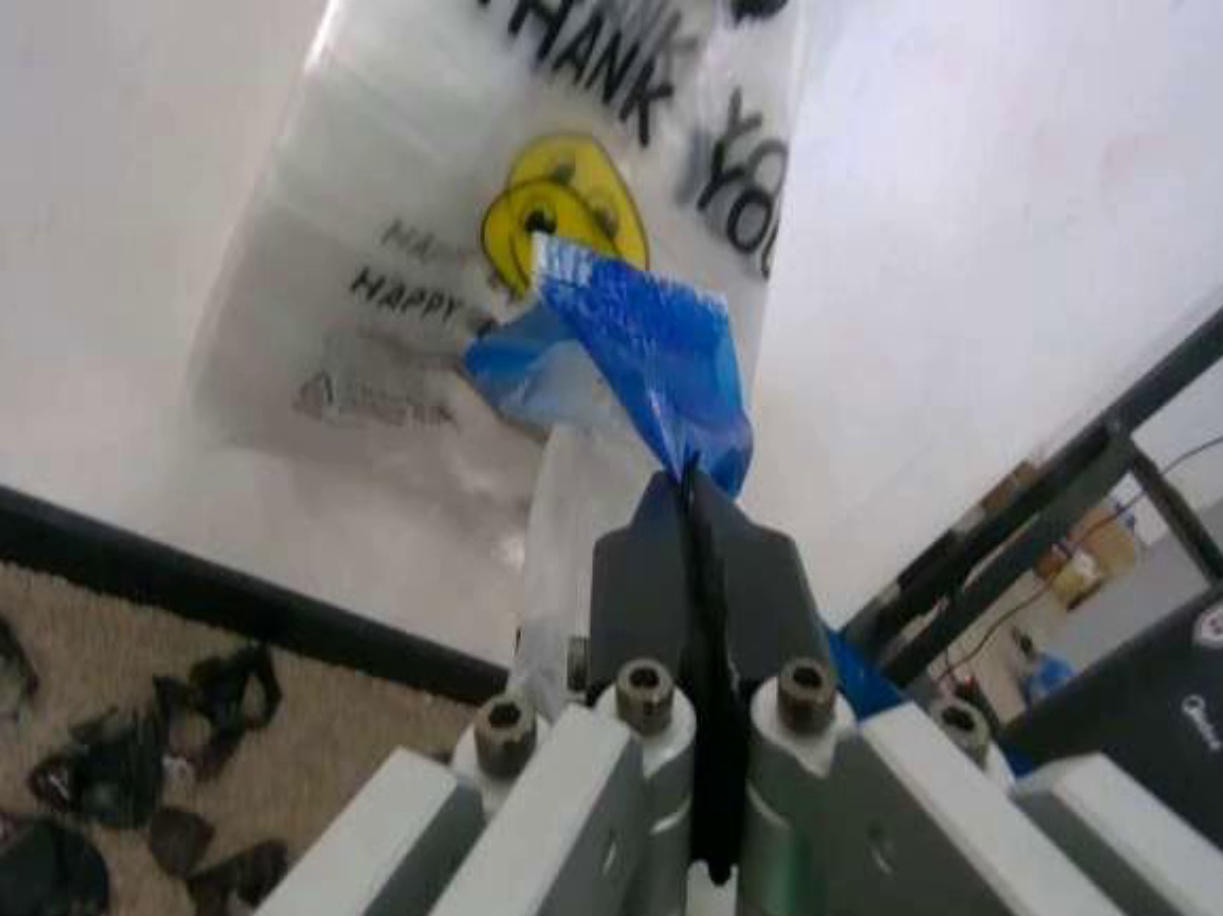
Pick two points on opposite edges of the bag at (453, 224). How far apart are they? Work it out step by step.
Real span ≈ 27.3 cm
Opposite edges: (254, 198), (768, 265)
Span in the image = √((768 - 254)² + (265 - 198)²) = 518 px
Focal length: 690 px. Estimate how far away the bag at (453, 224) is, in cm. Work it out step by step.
Depth = focal length × real span / span in the image = 690 × 27.3 / 518 = 36.4 cm
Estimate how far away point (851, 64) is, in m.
0.408
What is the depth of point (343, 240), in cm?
34.6
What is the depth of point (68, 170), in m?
0.348
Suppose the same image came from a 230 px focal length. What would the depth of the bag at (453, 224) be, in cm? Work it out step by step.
Depth = focal length × real span / span in the image = 230 × 27.3 / 518 = 12.1 cm
